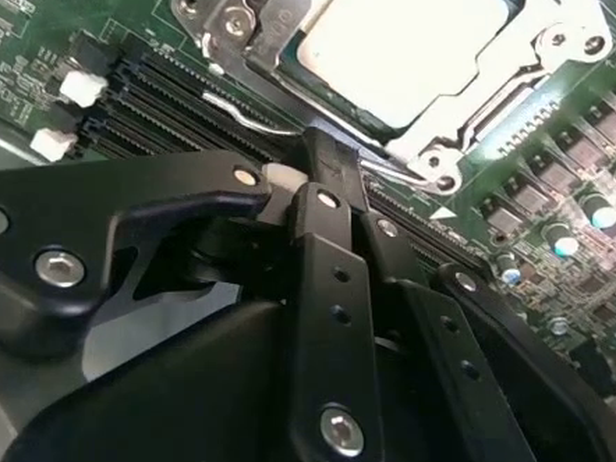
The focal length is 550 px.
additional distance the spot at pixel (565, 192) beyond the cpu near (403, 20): 1.7 inches.
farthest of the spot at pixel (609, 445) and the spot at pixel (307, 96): The spot at pixel (307, 96).
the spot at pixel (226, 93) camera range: 6.2 inches.
